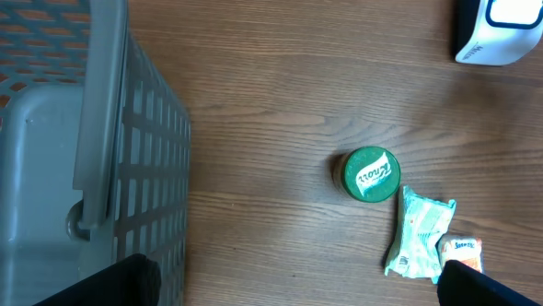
If a tool sits on the right side of the green-lidded jar in the camera's view and pushes it sideways, will the green-lidded jar move away from the gripper?
Options: no | yes
no
If the camera image were accidentally flipped horizontally twice, which side of the gripper would the green-lidded jar be on, right or left?
Options: right | left
right
